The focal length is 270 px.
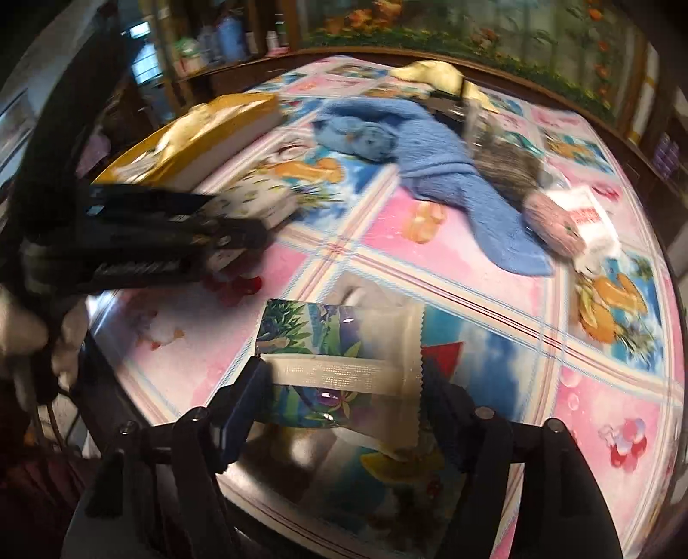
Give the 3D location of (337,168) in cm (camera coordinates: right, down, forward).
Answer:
(-0.3, -10.9, 21.7)

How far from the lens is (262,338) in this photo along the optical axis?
0.394 feet

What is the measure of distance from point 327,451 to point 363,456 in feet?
0.05

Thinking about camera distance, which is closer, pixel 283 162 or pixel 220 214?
pixel 220 214

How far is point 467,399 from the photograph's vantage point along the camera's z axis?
0.265ft

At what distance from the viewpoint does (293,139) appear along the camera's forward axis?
0.846ft

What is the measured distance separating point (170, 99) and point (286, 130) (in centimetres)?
241.7

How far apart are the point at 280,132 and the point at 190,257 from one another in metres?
0.26

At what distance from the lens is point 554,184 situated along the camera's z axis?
16.7cm

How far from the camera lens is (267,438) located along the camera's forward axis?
0.354ft

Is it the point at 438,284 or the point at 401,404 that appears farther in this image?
the point at 438,284

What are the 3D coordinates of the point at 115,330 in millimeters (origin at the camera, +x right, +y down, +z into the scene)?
(-167, 29, 143)

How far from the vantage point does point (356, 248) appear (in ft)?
0.54

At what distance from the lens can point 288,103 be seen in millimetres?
342

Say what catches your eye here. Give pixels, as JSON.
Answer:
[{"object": "box", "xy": [207, 129]}]

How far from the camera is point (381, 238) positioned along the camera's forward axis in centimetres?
16.9

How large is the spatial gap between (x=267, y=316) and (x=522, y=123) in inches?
18.88

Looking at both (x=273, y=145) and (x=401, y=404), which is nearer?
(x=401, y=404)
